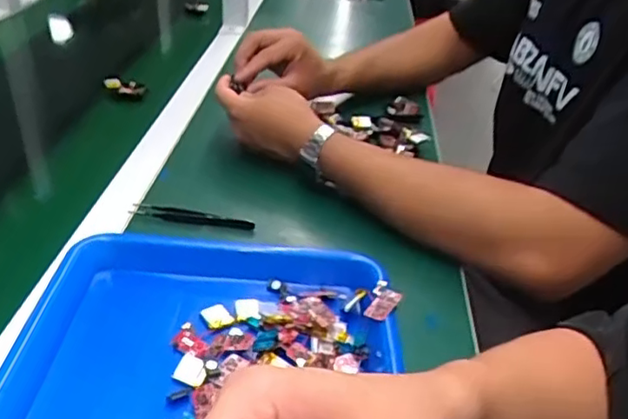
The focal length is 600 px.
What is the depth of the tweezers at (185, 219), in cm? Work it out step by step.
Edges: (136, 209), (255, 226)
True size across the view ≈ 11.6 cm
Apparent size = √((255 − 136)² + (226 − 209)²) = 120 px
Depth = focal length × true size ÷ apparent size = 600 × 11.6 ÷ 120 = 58.0 cm
